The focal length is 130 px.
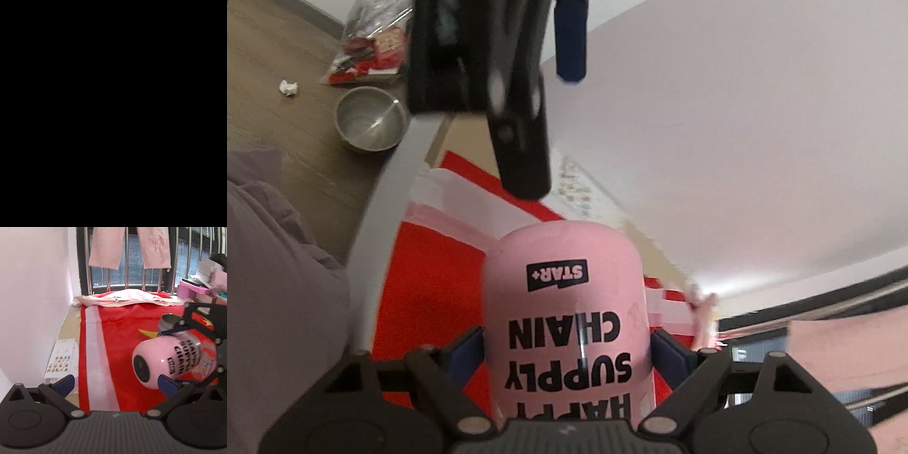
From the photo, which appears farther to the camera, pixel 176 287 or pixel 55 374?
pixel 176 287

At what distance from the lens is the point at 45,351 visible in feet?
1.222

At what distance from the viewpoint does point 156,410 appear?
6.1cm

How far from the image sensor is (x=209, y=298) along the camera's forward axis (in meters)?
0.686

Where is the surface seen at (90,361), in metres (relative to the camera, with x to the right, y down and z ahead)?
(-0.069, 0.063, 0.380)

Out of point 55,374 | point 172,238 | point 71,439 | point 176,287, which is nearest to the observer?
point 71,439

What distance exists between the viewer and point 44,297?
1.275 ft

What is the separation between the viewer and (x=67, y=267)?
71.0cm

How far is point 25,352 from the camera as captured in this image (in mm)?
251

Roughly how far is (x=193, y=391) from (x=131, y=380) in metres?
0.252

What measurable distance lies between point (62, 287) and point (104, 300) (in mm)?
254

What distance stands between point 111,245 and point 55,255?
0.339 meters

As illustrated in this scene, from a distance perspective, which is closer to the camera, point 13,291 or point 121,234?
point 13,291

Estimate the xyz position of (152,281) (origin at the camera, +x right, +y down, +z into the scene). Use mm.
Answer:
(317, -482, 952)

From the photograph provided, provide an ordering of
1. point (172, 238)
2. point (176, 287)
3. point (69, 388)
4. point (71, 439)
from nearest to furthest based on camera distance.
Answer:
point (71, 439) < point (69, 388) < point (172, 238) < point (176, 287)

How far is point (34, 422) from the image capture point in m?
0.044

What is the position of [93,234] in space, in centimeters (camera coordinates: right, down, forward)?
(-12.5, -65.3, 60.6)

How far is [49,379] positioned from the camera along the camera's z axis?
0.326 metres

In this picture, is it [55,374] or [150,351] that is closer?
[150,351]

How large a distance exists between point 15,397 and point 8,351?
0.567 ft

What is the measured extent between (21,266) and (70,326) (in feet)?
1.221

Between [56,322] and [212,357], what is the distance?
0.555 metres

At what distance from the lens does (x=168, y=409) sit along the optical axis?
6.0 cm
